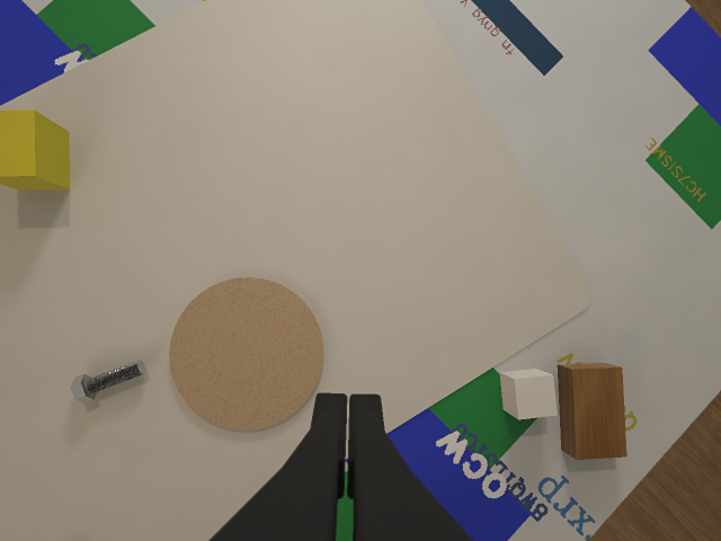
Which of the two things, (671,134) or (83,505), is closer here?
(83,505)

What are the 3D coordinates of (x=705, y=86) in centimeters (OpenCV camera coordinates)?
(25.8, -13.8, 35.6)

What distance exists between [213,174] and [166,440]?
18.0 cm

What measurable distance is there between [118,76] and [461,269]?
26.9 centimetres

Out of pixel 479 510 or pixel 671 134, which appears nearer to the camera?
pixel 479 510

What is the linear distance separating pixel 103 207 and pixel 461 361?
264 mm

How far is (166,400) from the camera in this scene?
0.316 meters

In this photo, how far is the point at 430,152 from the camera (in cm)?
33.7

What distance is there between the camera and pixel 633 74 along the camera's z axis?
13.87 inches

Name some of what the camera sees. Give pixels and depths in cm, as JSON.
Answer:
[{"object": "coaster", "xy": [246, 353], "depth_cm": 31.7}, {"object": "cube", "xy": [528, 393], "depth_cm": 30.9}, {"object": "bolt", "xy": [104, 381], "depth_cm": 30.2}, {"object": "block", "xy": [592, 410], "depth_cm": 31.8}]

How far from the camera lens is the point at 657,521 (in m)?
1.230

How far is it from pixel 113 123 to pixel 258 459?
24.6 centimetres

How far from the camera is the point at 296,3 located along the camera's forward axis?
13.15 inches

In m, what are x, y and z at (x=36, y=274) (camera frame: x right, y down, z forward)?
(-0.213, 0.003, 0.313)

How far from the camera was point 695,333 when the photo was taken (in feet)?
1.139

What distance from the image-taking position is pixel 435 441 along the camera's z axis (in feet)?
1.081

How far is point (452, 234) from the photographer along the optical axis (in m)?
0.335

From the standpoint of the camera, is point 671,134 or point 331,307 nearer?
point 331,307
